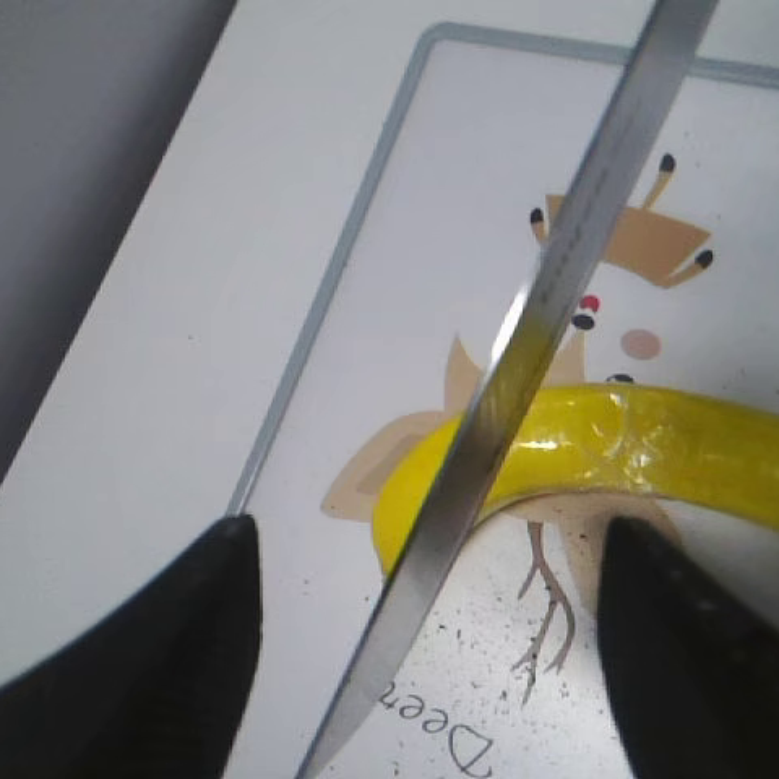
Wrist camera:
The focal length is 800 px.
left/right distance from the fingertips to the banana @ x=718, y=456
Answer:
Right: 8.7 cm.
Range to the banana @ x=718, y=456?
Answer:
23.5 cm.
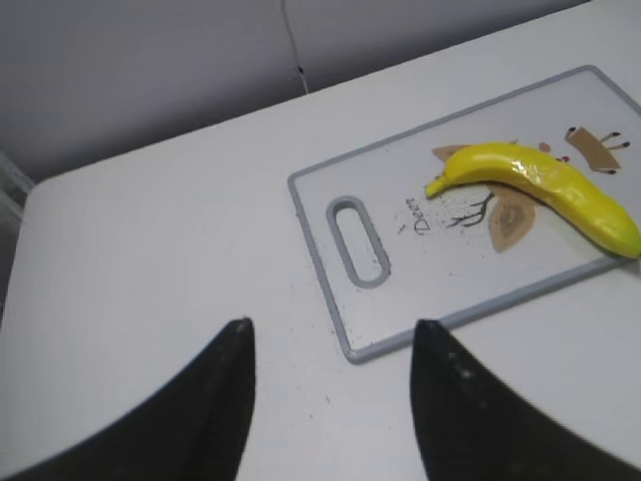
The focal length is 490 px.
left/right distance from the fingertips to the board @ x=332, y=266
Answer:
Right: 0.6 cm.
Range to the board @ x=332, y=266?
Answer:
46.7 cm.
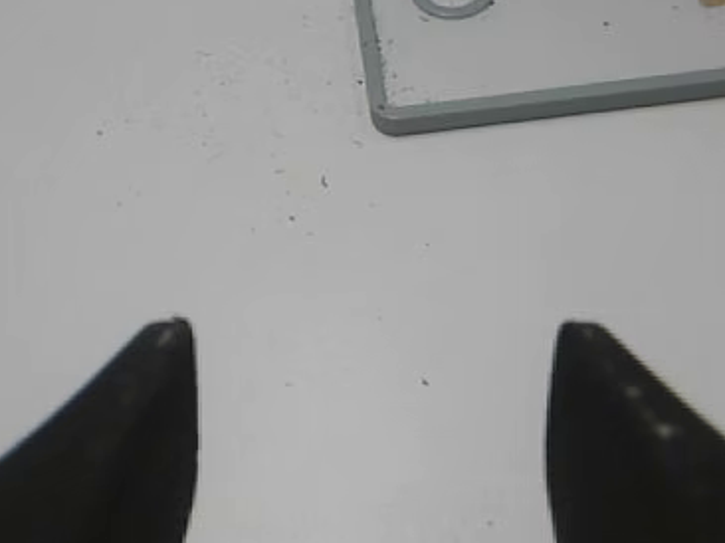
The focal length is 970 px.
left/right distance from the fingertips to the board @ x=508, y=84
Answer:
Right: 6.5 cm.
Range to the board @ x=508, y=84?
Answer:
42.7 cm.
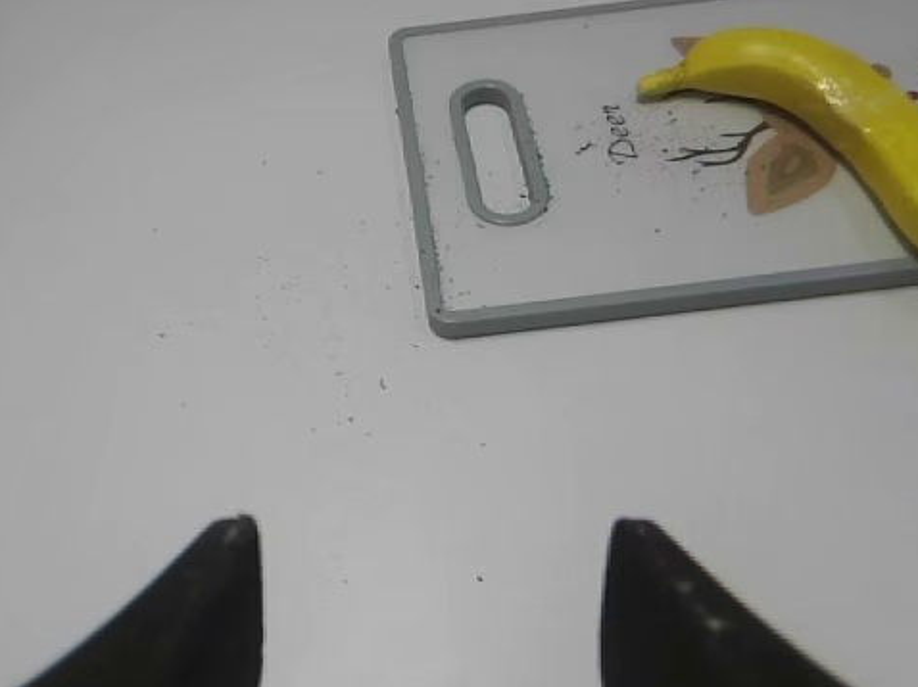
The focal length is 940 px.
left/right distance from the fingertips to the board @ x=436, y=175
Answer:
Right: 0.9 cm.
Range to the board @ x=436, y=175?
Answer:
47.7 cm.
